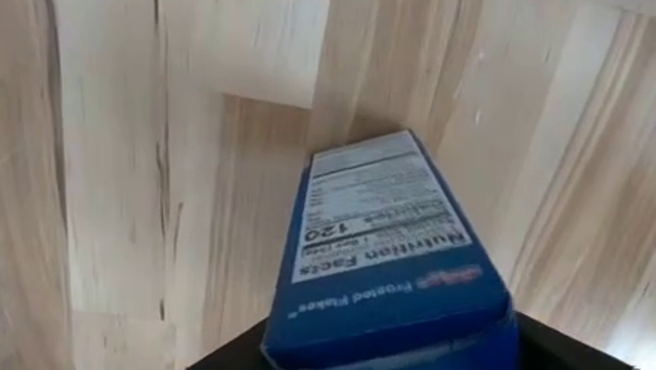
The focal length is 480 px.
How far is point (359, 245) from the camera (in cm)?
10.2
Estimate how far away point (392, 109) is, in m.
0.183
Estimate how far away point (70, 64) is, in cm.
16.6
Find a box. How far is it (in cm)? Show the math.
Position in the image: (391, 342)
Edges: (265, 344), (514, 316)
Span in pixels = sqrt((514 - 265)^2 + (344 - 316)^2) = 251 px
True span ≈ 4.1 cm
Depth = focal length * true span / span in pixels = 480 * 4.1 / 251 = 7.8 cm
